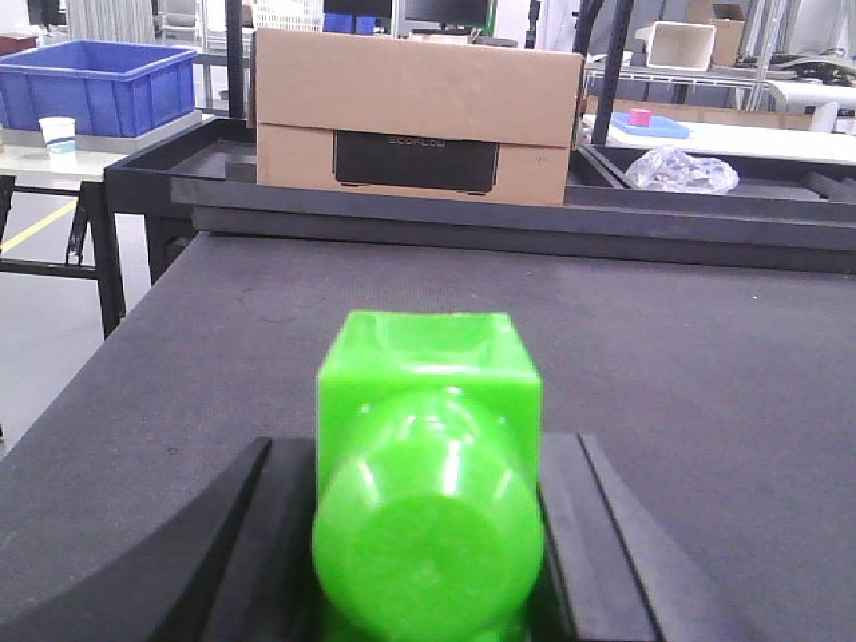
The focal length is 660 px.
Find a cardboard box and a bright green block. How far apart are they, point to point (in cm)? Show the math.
Cardboard box: at (413, 119), depth ≈ 94.3 cm
Bright green block: at (428, 442), depth ≈ 8.0 cm
Offset across the image ≈ 26.4 cm
Depth offset = 94.3 - 8.0 = 86.3 cm
Distance = sqrt(offset across the image^2 + depth offset^2) = sqrt(26.4^2 + 86.3^2) = 90.2 cm
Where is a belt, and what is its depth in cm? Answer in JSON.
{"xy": [696, 389], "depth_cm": 68.9}
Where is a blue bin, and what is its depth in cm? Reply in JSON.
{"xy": [94, 83], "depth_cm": 145.2}
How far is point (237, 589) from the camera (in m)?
0.08
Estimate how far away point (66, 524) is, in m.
0.47
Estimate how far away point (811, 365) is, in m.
0.75
